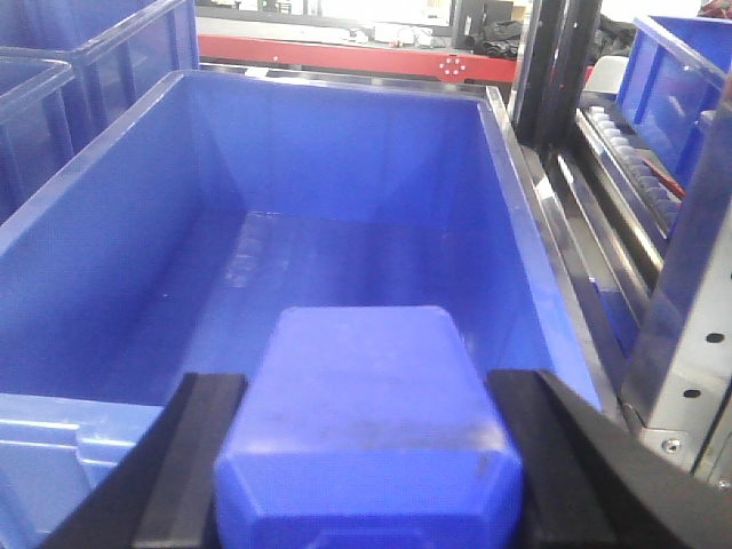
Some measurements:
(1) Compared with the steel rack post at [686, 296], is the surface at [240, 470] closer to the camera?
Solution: Yes.
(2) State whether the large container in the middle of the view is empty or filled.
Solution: Empty
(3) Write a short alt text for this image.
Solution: Gripper-camera view of an empty blue bin beside metal framing.
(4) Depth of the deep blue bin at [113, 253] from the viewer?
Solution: The distance between the camera and the deep blue bin at [113, 253] comes out to 485 mm.
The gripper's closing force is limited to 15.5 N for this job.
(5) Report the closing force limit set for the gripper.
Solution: 15.5 N
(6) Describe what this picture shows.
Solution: A wrist or gripper camera looks into an empty blue plastic bin, with a blurry blue block-like shape and dark gripper parts in the foreground and metal framing and more blue bins around it.
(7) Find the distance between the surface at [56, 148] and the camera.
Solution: The camera is separated from the surface at [56, 148] by 624 mm.
